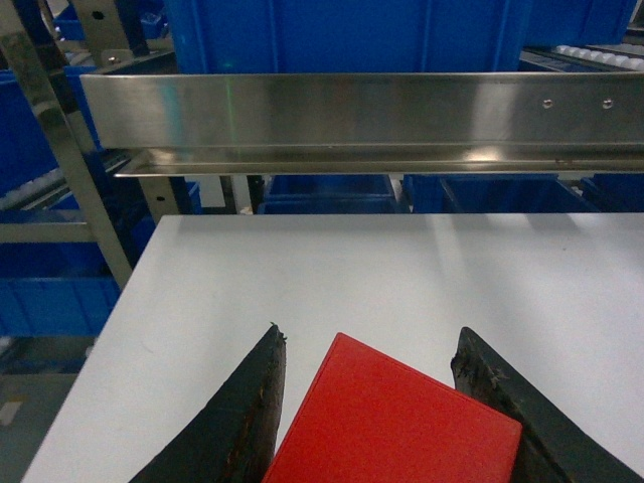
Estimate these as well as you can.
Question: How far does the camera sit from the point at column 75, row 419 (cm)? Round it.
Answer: 32

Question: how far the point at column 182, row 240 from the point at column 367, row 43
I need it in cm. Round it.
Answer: 30

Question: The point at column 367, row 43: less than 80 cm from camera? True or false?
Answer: true

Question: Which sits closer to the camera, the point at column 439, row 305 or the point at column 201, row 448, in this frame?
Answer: point at column 201, row 448

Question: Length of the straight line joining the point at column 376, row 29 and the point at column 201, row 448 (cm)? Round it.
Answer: 38

